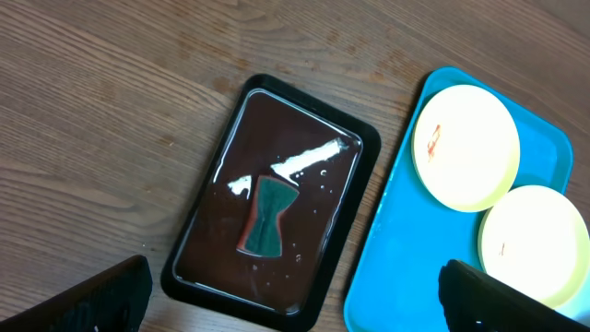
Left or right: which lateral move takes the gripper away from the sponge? Right.
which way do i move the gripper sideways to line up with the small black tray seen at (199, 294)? Left.
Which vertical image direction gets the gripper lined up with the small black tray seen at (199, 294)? Down.
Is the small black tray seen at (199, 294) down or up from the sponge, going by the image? Down.
